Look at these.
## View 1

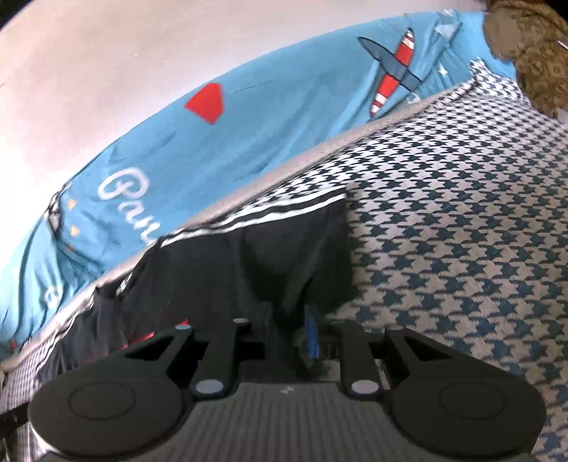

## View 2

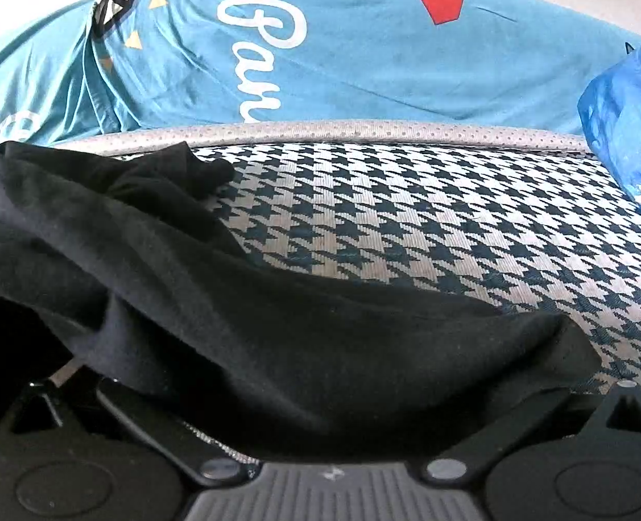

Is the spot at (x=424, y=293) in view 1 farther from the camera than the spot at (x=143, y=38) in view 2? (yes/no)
no
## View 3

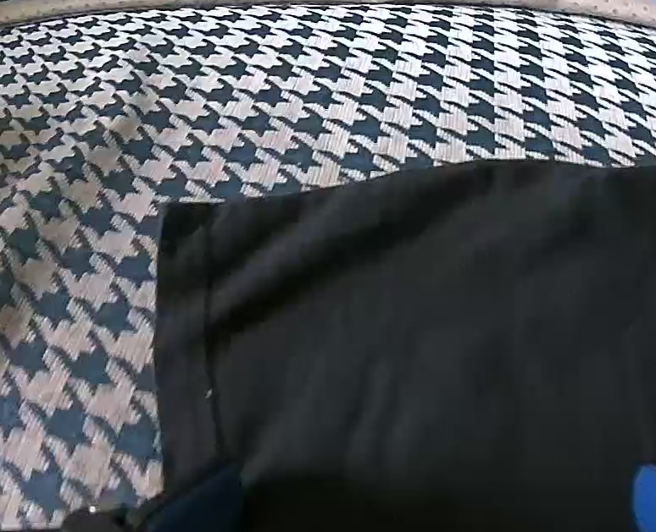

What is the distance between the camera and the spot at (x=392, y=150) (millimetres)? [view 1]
306 millimeters
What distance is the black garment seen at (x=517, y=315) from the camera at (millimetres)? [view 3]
185 millimeters
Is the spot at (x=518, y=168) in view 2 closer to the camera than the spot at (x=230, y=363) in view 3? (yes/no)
no
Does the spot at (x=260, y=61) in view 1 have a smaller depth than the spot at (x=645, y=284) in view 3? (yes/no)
no
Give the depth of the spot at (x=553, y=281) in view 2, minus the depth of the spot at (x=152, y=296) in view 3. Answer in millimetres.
-34 millimeters
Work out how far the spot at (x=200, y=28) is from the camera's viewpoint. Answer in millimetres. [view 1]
305 millimeters
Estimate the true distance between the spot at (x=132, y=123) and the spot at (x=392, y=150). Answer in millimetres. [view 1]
411 millimeters
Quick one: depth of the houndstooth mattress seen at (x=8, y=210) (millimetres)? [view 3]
232 millimeters
